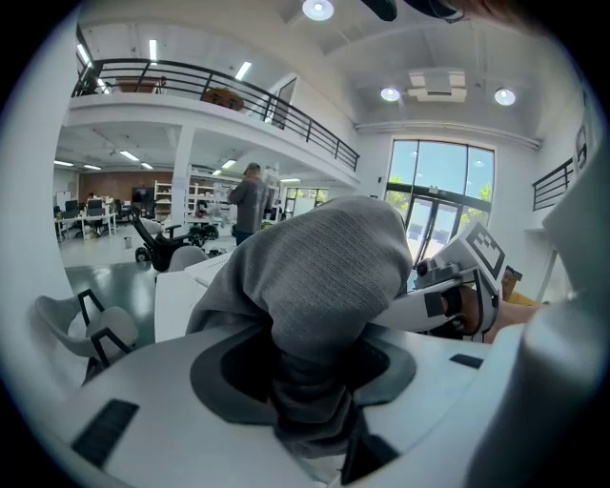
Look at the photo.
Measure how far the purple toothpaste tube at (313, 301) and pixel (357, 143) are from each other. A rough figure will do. Purple toothpaste tube not visible
